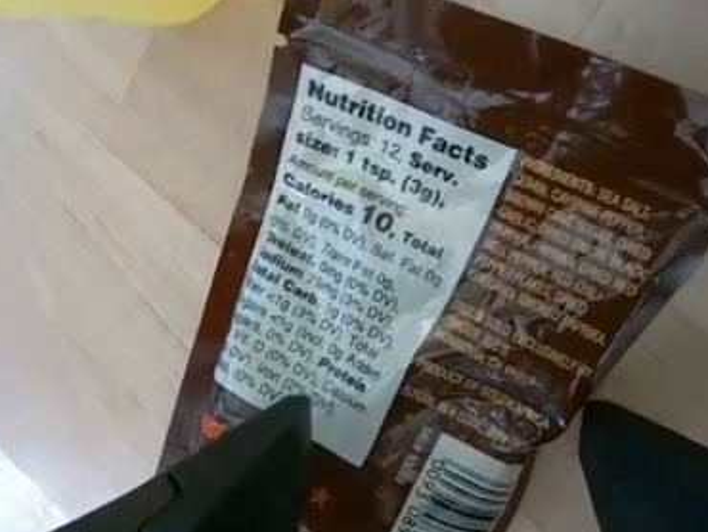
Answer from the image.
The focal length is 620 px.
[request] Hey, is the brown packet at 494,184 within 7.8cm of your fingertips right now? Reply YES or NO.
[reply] YES
